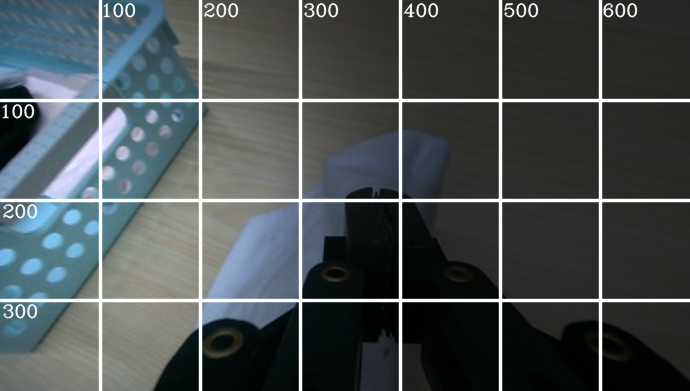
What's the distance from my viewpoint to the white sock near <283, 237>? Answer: 8.2 inches
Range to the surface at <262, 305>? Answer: 7.4 inches
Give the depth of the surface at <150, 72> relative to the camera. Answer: 8.4 inches
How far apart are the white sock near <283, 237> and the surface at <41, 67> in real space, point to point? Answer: 11.9 inches
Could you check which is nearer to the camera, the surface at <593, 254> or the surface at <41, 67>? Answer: The surface at <593, 254>
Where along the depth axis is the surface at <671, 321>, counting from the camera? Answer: 6.6 inches
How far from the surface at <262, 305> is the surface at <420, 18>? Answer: 10.2 inches
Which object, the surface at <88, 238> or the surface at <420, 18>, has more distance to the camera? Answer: The surface at <420, 18>
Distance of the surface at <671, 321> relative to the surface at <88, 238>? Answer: 12.2 inches
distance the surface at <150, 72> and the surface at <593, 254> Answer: 10.7 inches
